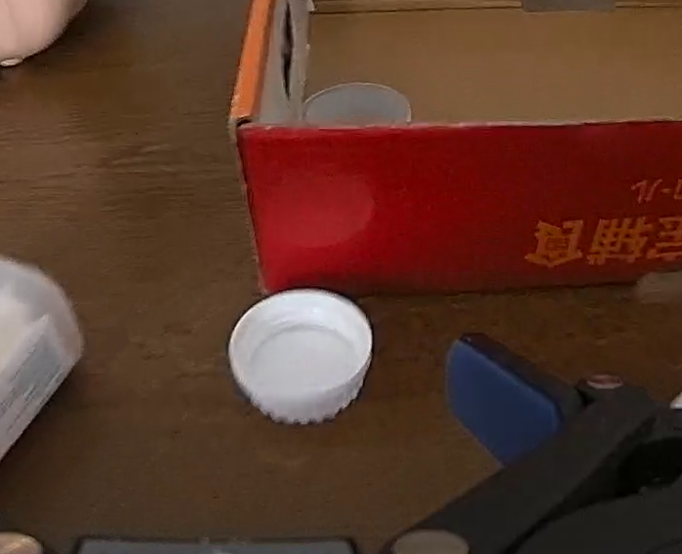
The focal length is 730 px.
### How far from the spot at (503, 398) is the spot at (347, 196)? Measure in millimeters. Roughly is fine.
102 mm

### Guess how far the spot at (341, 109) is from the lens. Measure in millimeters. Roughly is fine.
293 mm

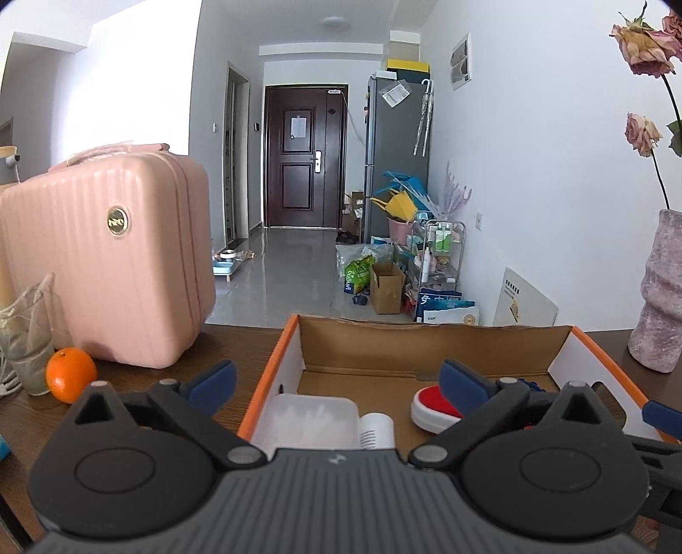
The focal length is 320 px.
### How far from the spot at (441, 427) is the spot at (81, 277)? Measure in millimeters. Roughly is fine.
374 mm

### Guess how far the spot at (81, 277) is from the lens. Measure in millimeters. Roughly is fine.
254 mm

